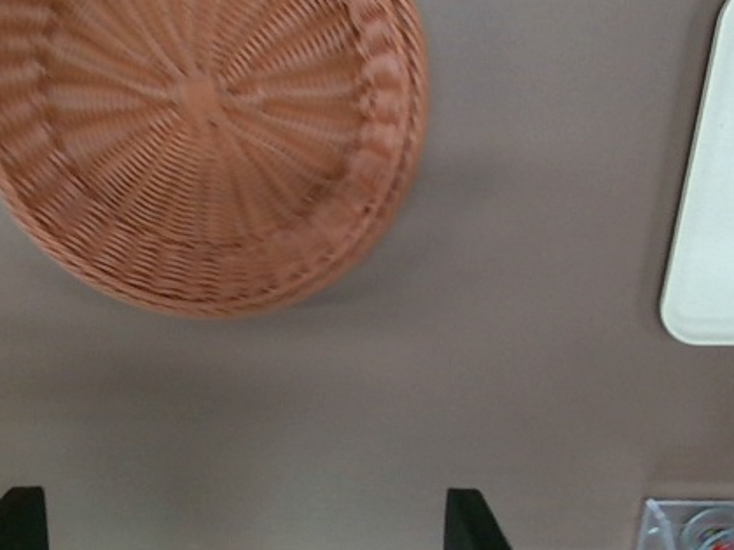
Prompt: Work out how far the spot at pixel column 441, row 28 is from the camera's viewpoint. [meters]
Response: 0.463

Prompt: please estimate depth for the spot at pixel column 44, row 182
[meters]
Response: 0.452

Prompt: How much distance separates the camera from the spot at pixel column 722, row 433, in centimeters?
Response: 59.0

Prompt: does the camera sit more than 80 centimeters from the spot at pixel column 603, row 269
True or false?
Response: False.

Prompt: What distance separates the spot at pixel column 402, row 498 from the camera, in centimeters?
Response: 60.1

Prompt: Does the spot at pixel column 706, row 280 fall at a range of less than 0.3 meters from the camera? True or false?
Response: False.

